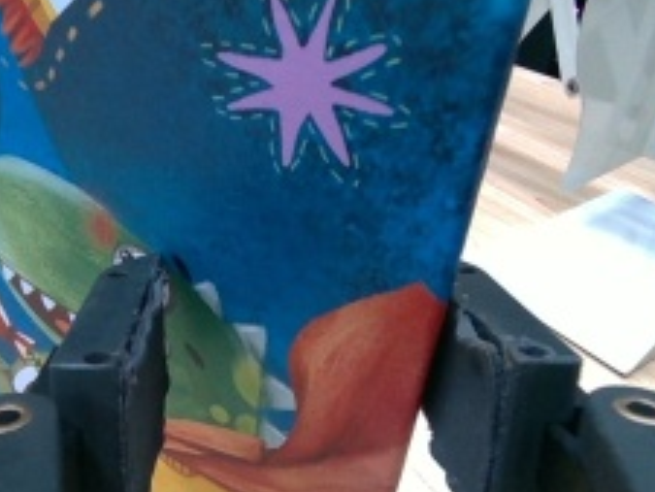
farther one between point x=601, y=7 and point x=129, y=202 = point x=601, y=7
depth at point x=382, y=216 (centimetres) = 7.6
point-to-point distance point x=382, y=216–the cover @ x=275, y=129 (centimetres) = 1.7
distance between point x=598, y=481 and point x=624, y=82 (centimetres) = 28.2
direct distance point x=420, y=27–point x=601, y=7 (centimetres) = 24.1
estimated 3D distance, point x=129, y=202 to point x=161, y=16 (centimetres) = 2.9
